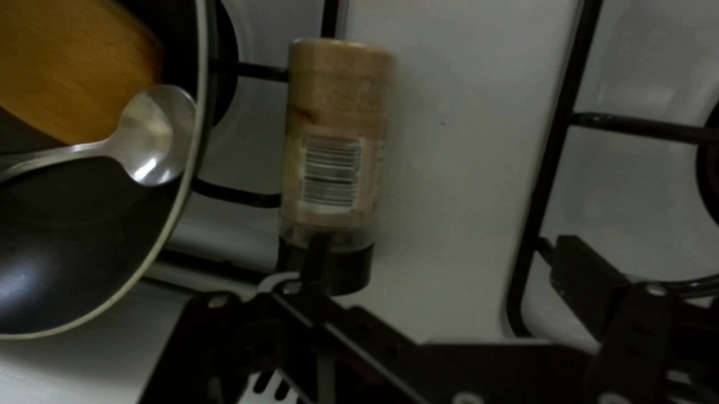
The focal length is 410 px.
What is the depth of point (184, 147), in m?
0.167
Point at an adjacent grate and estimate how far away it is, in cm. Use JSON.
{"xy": [253, 71], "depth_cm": 18.5}
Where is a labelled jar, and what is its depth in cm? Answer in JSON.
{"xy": [336, 168], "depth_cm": 17.4}
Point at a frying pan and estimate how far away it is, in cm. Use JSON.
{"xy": [83, 224], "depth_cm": 20.8}
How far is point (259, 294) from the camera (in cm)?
12.0
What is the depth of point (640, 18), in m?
0.173
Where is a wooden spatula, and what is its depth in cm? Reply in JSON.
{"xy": [73, 62], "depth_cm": 17.7}
